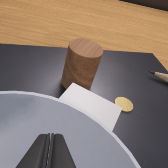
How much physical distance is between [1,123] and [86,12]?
0.370 metres

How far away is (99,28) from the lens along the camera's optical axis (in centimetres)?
40.1

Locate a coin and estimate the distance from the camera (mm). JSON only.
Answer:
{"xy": [124, 104], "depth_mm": 243}

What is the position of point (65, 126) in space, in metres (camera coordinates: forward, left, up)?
(0.156, 0.015, -0.036)

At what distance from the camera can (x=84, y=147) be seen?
15.2cm

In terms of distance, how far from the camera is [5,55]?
0.262 m

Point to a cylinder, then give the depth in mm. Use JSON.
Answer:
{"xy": [81, 63], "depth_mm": 208}

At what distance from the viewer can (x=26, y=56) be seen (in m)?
0.271

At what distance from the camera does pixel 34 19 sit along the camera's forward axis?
14.38 inches

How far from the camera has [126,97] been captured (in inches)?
10.08

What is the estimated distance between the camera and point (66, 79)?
0.232 metres

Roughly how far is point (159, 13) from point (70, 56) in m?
0.466

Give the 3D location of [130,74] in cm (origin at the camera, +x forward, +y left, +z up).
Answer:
(29.9, -7.2, 1.5)

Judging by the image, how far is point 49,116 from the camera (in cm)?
15.7
